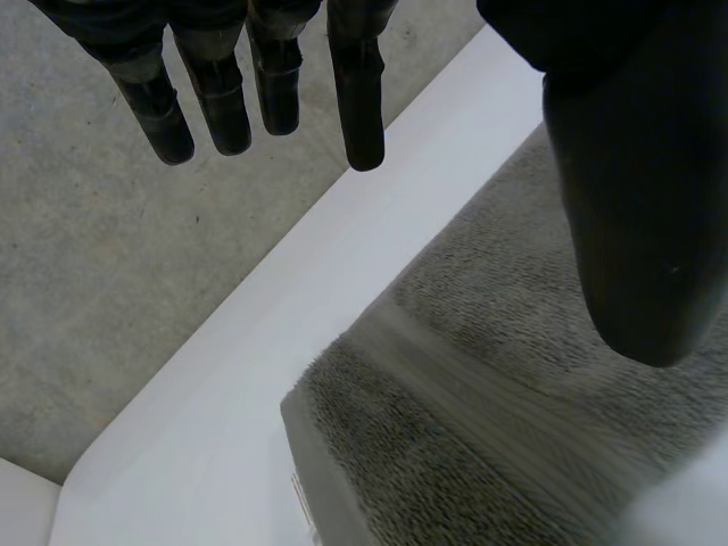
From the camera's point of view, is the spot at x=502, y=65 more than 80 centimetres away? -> No
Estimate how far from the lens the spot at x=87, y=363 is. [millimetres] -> 547 millimetres
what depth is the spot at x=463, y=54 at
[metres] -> 0.691 metres
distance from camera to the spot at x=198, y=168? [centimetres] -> 56.7 centimetres
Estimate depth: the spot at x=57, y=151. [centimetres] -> 49.5 centimetres
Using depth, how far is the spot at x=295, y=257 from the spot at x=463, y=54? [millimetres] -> 425 millimetres
